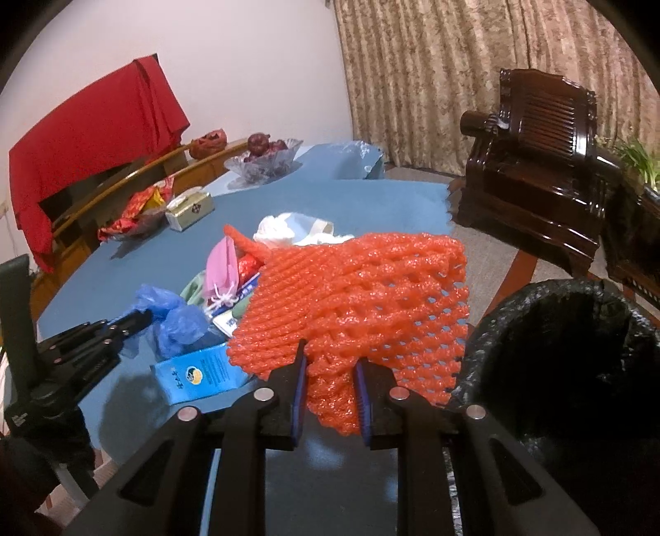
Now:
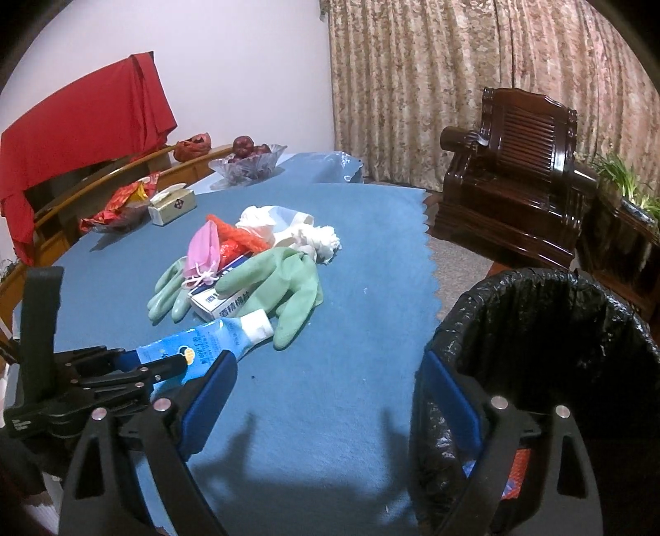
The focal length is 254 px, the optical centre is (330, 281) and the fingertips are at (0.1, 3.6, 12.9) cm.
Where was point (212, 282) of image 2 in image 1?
[232, 304]
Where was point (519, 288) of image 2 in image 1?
[544, 303]
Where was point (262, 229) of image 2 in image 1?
[280, 242]
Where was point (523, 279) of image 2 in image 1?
[548, 294]
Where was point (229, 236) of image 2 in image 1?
[247, 250]
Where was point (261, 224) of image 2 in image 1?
[279, 236]
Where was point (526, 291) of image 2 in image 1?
[551, 305]
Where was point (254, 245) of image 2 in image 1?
[272, 261]
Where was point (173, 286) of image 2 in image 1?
[193, 303]
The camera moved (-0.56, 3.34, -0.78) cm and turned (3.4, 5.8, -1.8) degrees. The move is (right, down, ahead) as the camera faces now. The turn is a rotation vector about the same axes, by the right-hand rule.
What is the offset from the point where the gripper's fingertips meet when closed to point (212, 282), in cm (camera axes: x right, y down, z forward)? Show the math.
Match in image 1: (232, 304)
Lens distortion: small
Without the rotation = (232, 304) rotated by (-3.4, -5.8, 1.8) degrees = (199, 317)
Shift in y = 317 − 282 = 35 px
Pixels from centre = 317 − 281 = 36 px
Depth = (focal length × move down − pixels from centre × move ahead) ÷ shift = (254 × 3.34 − 36 × (-0.78)) ÷ 35 = (848.36 − (-28.08)) ÷ 35 = 876.44 ÷ 35 = 25.0 cm
Right of the camera ≈ -12.5 cm
Down from the camera ≈ 0.1 cm
Offset = (right, down, depth) − fingertips = (-12.5, 0.1, 25.0) − (0.1, 3.6, 12.9) = (-12.6, -3.5, 12.1) cm
Would closing now pinch that exact spot? no
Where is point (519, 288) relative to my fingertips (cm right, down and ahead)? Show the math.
Match in image 1: (544, 303)
Lens distortion: too large to triangulate
Depth ≈ 21.4 cm
Right of the camera ≈ 20.1 cm
Down from the camera ≈ 0.8 cm
Offset = (right, down, depth) − fingertips = (20.1, 0.8, 21.4) − (0.1, 3.6, 12.9) = (20.0, -2.8, 8.5) cm
Would closing now pinch that exact spot? no
